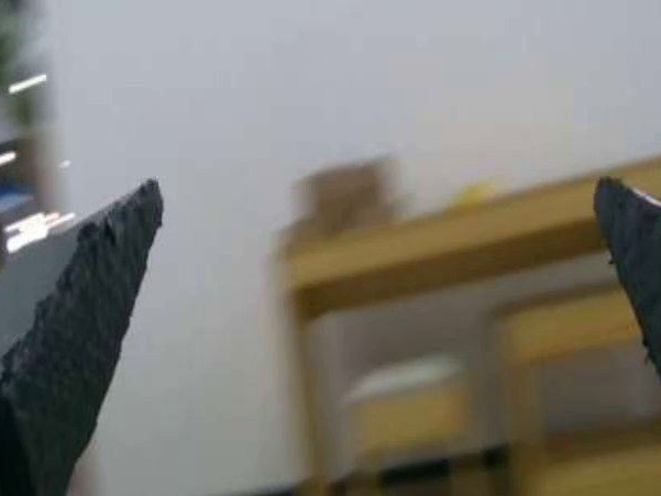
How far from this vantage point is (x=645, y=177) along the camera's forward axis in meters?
1.615

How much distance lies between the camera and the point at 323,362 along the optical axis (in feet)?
7.283

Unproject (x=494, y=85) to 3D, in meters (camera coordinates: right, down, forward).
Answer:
(0.668, -0.499, 2.137)

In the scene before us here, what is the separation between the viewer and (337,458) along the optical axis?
2.208 meters

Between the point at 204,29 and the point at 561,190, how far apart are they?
1.528 meters

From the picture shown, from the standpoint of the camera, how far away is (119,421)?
2.350 meters

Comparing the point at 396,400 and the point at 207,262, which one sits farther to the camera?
the point at 207,262

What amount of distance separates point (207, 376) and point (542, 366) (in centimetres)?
137.3

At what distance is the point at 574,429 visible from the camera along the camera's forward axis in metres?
2.084

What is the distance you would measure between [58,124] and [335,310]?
1.365m

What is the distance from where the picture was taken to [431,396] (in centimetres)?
170.4

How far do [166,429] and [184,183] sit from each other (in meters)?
0.793

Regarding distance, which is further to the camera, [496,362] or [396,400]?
[496,362]

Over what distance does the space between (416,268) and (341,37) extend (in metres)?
0.788

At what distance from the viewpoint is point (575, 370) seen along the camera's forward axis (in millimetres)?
2117

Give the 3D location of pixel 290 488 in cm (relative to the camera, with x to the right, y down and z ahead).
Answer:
(-16.1, 73.7, 224.0)

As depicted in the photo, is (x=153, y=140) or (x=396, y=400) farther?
(x=153, y=140)

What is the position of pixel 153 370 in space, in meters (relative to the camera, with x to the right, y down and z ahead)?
(-0.759, 0.390, 2.330)

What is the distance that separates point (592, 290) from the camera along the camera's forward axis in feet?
6.188

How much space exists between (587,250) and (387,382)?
89.5 cm

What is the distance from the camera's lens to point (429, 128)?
2172 millimetres
